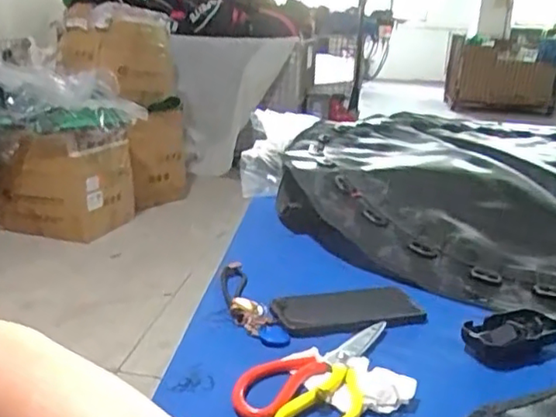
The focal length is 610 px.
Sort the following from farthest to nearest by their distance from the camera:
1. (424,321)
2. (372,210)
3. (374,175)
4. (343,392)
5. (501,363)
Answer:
(374,175)
(372,210)
(424,321)
(501,363)
(343,392)

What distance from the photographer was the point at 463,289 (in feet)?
2.537

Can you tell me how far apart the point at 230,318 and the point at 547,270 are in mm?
453

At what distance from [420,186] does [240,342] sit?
491 millimetres

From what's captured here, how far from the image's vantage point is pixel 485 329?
2.042 ft

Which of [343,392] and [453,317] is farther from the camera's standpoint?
[453,317]

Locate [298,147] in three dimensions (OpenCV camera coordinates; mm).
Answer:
(39, -117, 1193)

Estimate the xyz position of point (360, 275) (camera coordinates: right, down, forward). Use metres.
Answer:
(0.112, 0.091, 0.826)

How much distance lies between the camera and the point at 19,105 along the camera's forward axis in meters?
2.727

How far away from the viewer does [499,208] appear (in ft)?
3.247

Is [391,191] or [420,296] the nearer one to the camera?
[420,296]

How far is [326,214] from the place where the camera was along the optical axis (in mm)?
891

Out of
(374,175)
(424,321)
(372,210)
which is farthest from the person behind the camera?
(374,175)

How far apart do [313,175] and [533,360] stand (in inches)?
17.11

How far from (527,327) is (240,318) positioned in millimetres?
300

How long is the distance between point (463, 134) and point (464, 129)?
3.1cm

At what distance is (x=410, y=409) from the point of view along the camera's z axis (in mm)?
530

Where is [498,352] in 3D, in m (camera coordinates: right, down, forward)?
(0.217, 0.142, 0.602)

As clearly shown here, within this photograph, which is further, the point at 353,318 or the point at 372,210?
the point at 372,210

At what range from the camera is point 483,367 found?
600 millimetres

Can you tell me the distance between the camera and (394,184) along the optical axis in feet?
3.274

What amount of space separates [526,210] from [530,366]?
1.481 ft

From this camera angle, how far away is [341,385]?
545mm
